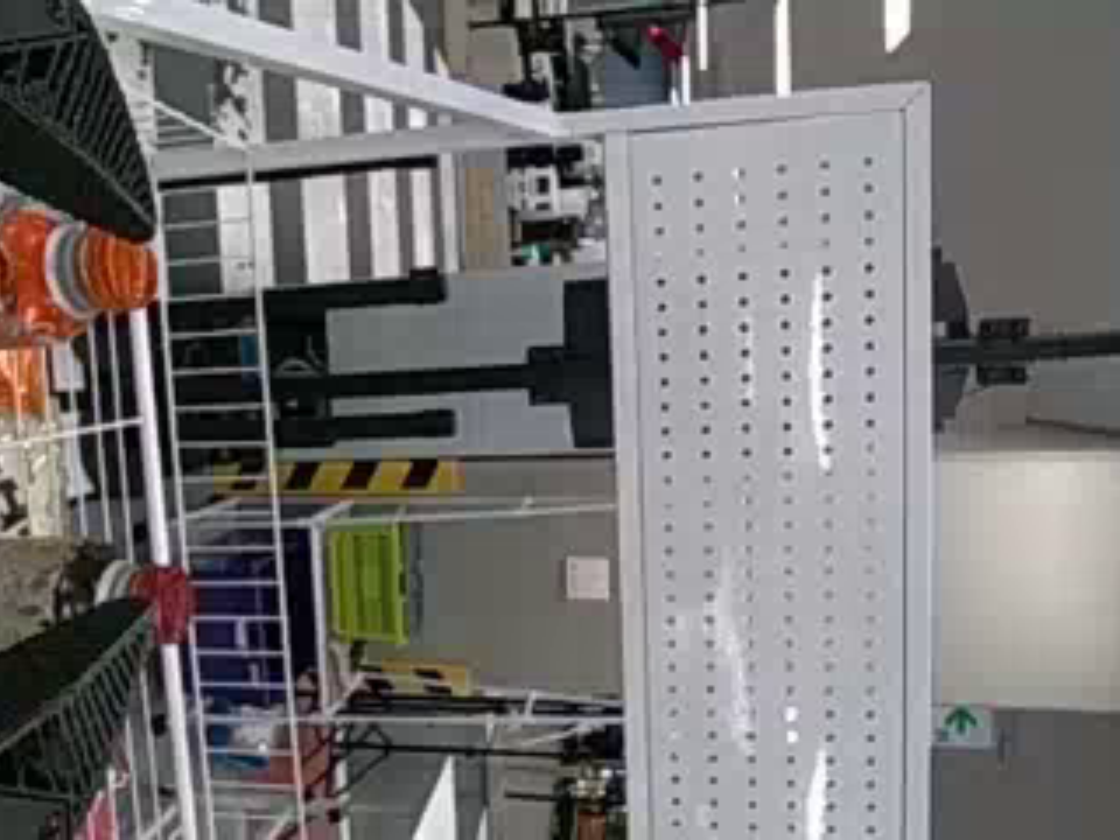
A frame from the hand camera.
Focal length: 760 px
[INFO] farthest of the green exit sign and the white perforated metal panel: green exit sign
